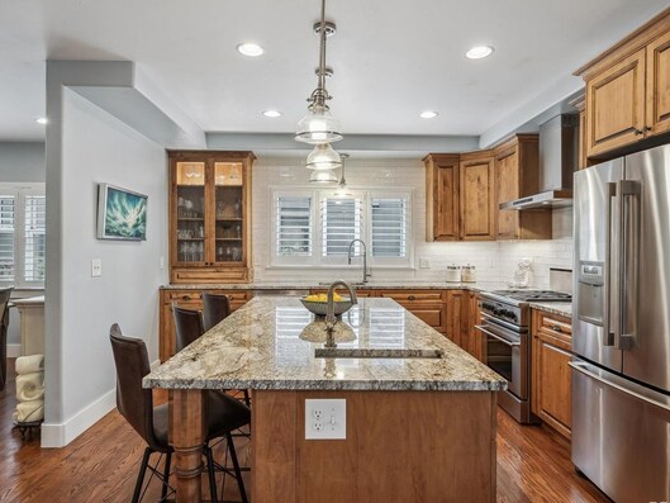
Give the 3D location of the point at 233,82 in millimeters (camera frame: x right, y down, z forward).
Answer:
(-765, -1271, 3267)

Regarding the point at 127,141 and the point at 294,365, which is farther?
the point at 127,141

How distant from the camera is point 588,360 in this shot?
2.46 metres

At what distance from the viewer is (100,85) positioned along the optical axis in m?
2.85

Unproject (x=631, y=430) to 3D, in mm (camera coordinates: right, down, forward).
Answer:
(1407, 848, 2115)

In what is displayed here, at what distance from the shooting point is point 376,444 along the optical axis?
1.43 meters

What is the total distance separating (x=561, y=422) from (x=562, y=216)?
1.93 metres

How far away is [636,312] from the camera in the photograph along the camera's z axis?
2083mm

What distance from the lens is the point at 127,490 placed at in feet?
7.69

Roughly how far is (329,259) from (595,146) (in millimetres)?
3333

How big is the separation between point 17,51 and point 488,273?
497cm

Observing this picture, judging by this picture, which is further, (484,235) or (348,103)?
(484,235)

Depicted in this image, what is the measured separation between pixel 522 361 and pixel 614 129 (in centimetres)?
177

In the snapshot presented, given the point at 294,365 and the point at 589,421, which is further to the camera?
the point at 589,421

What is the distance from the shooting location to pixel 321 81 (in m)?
2.12

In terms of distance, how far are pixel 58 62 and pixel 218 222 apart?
2.48 meters

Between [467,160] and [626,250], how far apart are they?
300 cm

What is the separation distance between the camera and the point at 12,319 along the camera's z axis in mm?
5217

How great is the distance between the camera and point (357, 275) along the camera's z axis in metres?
5.41

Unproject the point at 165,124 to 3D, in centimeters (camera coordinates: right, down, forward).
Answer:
(-145, -108, 370)

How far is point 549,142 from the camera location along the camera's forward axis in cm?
372

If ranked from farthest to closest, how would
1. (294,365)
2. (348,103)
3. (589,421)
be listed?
(348,103) → (589,421) → (294,365)

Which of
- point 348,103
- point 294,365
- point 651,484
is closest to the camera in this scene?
point 294,365
